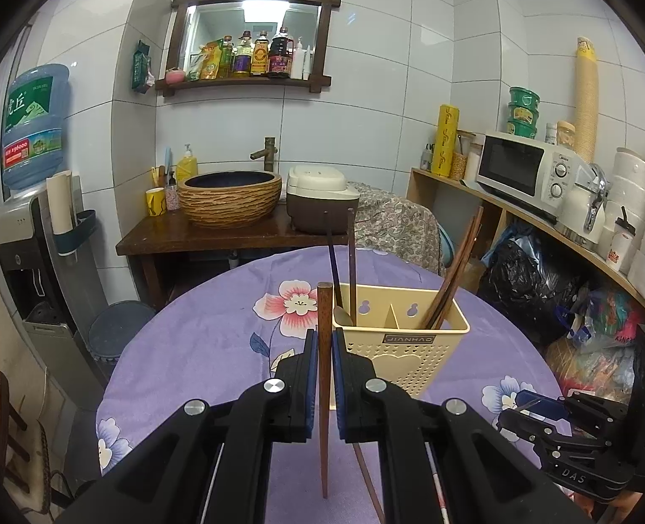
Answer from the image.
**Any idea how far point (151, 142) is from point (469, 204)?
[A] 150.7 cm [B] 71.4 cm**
[A]

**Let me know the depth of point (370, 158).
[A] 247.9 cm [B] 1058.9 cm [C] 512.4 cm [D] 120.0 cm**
[D]

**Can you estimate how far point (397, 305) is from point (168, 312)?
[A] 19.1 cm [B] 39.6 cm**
[B]

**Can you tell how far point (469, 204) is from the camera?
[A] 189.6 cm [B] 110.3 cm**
[B]

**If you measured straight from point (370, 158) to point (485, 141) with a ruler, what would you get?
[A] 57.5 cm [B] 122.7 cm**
[A]

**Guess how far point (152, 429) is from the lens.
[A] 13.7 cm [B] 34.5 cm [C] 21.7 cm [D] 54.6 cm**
[C]

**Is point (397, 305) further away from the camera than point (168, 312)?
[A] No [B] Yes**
[A]

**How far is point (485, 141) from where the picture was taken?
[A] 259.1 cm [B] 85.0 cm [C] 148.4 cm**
[B]

